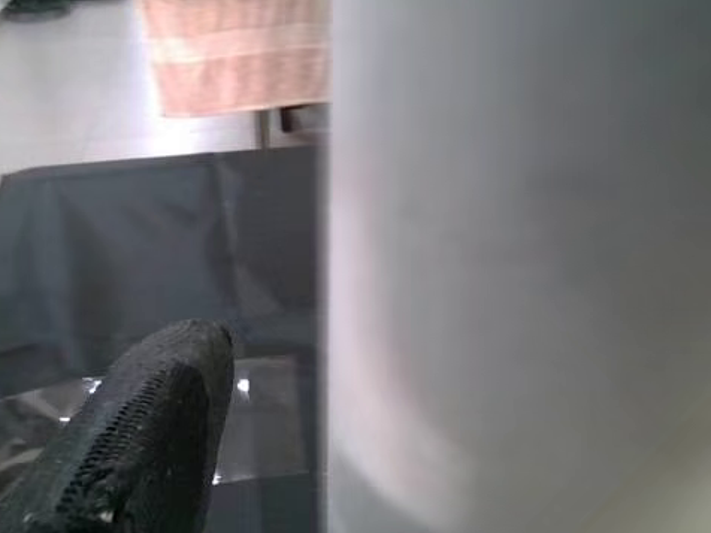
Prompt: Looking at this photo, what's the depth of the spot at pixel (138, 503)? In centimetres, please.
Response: 6.2 centimetres

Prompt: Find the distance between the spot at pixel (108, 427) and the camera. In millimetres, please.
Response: 66 millimetres

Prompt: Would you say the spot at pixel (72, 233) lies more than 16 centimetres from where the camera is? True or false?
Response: True

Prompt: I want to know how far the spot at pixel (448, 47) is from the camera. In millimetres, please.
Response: 42 millimetres

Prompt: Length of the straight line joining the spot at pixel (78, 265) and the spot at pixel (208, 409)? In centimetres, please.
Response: 28.3 centimetres

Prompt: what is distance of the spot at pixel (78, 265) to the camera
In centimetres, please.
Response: 33.0 centimetres

